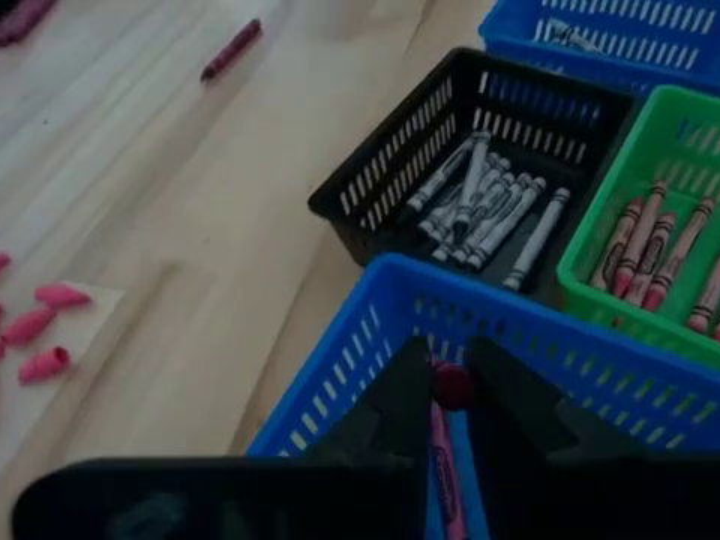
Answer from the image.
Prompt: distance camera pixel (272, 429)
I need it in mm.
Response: 159 millimeters

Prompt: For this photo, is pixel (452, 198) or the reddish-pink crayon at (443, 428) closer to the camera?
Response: The reddish-pink crayon at (443, 428)

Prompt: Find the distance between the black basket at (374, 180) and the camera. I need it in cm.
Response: 25.3 centimeters

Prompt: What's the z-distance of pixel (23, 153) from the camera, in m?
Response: 0.360 meters

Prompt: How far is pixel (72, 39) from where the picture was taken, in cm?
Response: 45.5 centimeters

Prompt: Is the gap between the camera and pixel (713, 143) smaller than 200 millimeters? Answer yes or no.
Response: No

